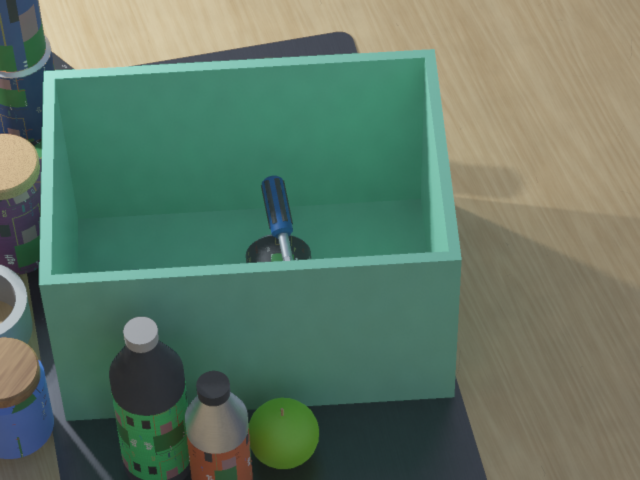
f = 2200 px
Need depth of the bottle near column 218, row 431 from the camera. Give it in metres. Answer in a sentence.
It's 1.98 m away.
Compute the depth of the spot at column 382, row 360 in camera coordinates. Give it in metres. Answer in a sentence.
It's roughly 2.10 m from the lens.
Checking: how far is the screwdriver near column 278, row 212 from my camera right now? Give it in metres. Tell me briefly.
Close to 2.18 m.
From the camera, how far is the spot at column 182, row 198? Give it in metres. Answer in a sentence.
It's about 2.28 m away.
